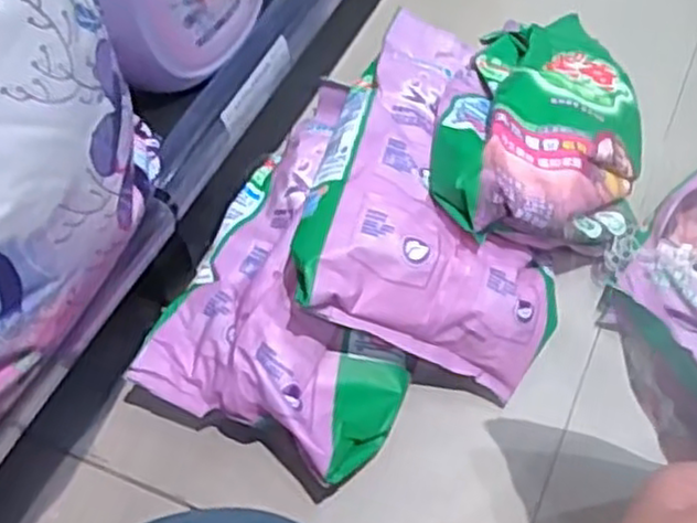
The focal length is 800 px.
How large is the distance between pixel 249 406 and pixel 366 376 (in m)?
0.089

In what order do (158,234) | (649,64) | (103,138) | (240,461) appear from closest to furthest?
(103,138)
(158,234)
(240,461)
(649,64)

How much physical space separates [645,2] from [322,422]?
0.620 meters

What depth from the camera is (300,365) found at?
1.927ft

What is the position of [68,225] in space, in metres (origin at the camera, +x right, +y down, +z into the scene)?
(-0.131, -0.017, 0.406)

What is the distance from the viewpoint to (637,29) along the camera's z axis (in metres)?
0.860

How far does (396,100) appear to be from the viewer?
656 millimetres

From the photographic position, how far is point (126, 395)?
64.8cm

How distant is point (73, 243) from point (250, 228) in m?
0.274

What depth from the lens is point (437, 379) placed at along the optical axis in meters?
0.633

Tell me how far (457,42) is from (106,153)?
1.496ft

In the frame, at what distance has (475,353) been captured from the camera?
1.977ft

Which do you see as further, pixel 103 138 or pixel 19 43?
pixel 103 138

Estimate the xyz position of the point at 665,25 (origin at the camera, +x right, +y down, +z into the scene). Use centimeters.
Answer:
(35.3, -26.2, 85.7)

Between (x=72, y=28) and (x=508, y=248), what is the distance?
0.362m

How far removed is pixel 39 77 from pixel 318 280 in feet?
0.774

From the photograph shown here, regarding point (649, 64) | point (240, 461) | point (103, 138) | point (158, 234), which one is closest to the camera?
point (103, 138)

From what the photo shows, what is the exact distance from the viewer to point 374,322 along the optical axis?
57.5cm

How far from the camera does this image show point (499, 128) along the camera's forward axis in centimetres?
61.7

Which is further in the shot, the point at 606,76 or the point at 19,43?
the point at 606,76

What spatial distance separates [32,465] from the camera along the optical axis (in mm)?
552

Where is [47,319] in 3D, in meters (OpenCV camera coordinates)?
(-0.143, 0.029, 0.411)
